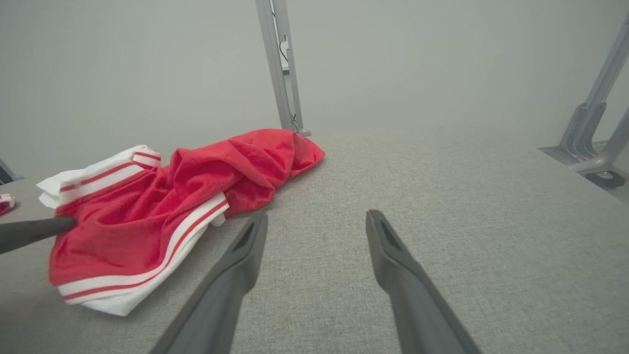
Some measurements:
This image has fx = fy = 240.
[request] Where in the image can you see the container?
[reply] No container in view, so I can't say.
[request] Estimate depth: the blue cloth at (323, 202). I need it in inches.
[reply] No blue cloth in view, so I can't say.
[request] Would you say the surface at (418, 217) lies more than 5.5 in from where the camera is? (Y/N)
[reply] Y
[request] Give a pixel on the garment, and its distance along the optical axis in inches.
[reply] (195, 197), 8.3 in
[request] How far is the surface at (134, 93) from where the picture was taken? I need it in inches.
[reply] about 26.6 in
